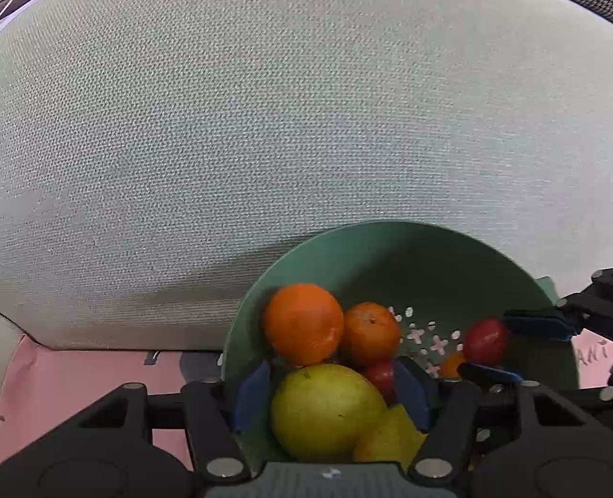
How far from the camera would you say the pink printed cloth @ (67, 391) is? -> About 23.6 centimeters
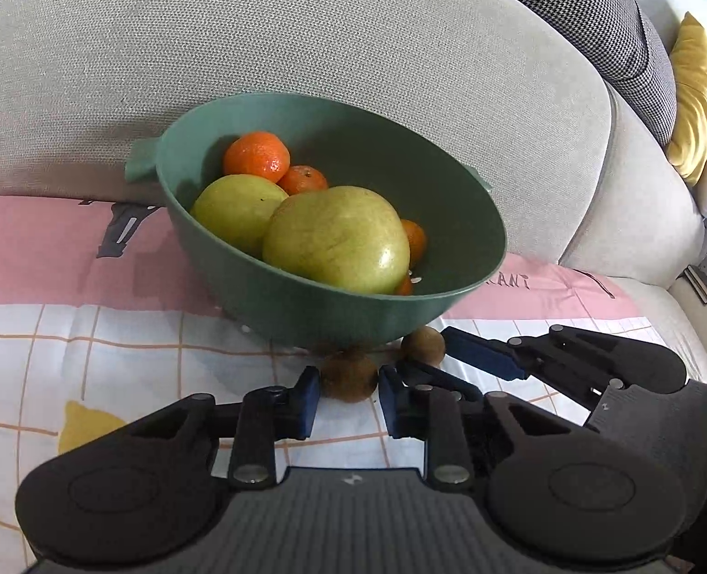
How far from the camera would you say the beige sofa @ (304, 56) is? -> About 21.1 centimeters
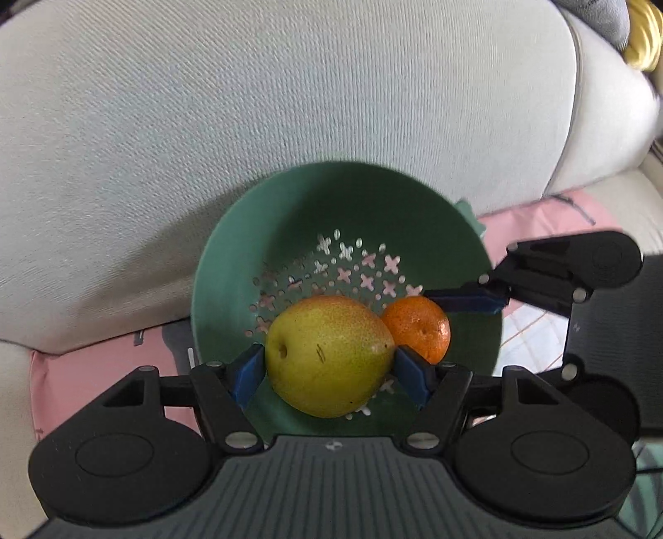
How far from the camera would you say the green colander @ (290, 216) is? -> About 22.9 centimeters
